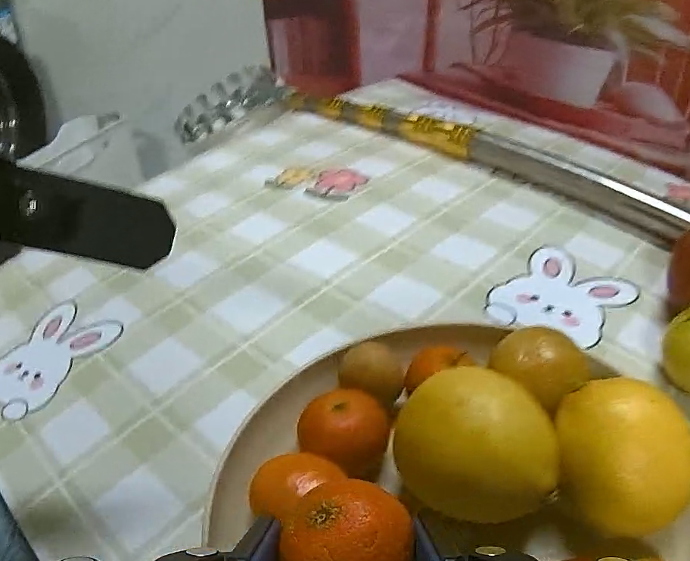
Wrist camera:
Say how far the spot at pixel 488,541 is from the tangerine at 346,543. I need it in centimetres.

10.6 cm

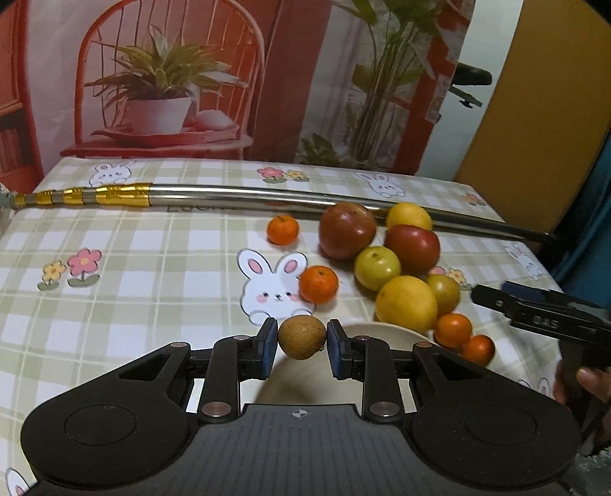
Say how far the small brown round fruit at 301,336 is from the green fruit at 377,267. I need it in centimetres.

15.1 cm

